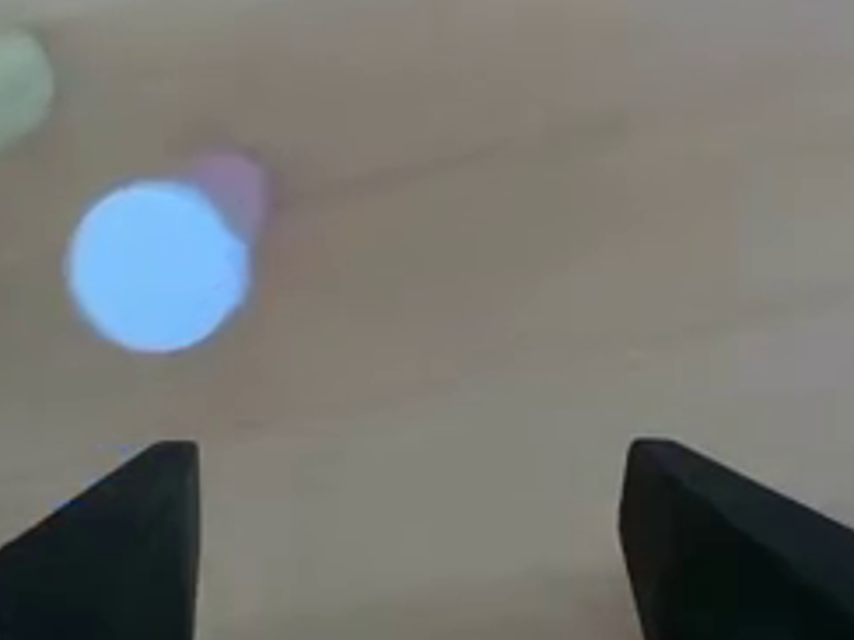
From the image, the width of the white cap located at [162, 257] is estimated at 2.7 cm.
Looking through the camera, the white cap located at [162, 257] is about 17.9 cm away.
